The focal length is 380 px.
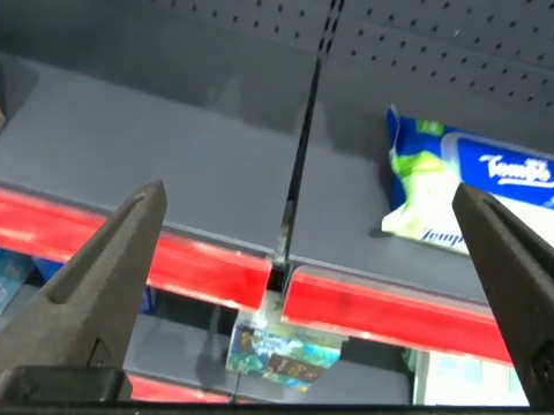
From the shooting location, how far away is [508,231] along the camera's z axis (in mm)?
96

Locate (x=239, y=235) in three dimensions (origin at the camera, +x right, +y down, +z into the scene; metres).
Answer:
(-0.027, 0.020, 0.272)

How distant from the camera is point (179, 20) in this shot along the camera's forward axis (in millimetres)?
433

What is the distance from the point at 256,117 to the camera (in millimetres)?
356

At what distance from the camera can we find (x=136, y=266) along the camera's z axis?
97 millimetres

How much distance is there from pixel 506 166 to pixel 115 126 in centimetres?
31.5

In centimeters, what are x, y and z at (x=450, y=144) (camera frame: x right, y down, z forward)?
(14.0, -5.1, 30.3)

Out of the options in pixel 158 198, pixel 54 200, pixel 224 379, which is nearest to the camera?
pixel 158 198

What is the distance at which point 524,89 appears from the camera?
1.446 feet

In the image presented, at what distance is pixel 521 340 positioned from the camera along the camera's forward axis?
8.5 cm

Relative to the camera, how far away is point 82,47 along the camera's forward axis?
0.364 m

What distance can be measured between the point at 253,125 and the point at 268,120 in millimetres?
17

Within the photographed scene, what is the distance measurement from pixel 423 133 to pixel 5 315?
659mm

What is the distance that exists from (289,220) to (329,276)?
0.057 m

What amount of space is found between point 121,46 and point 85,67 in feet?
0.159

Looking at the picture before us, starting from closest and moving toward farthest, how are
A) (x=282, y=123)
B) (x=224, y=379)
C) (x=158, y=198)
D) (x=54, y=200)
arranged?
(x=158, y=198) < (x=54, y=200) < (x=282, y=123) < (x=224, y=379)

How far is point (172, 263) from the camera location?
0.869 feet

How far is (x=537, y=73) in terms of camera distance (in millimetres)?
424

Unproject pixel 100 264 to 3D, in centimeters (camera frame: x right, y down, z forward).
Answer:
(-3.9, 1.3, 8.4)

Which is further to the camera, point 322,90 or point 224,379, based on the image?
point 224,379

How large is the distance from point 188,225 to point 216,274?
0.040m

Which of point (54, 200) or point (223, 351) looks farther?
point (223, 351)
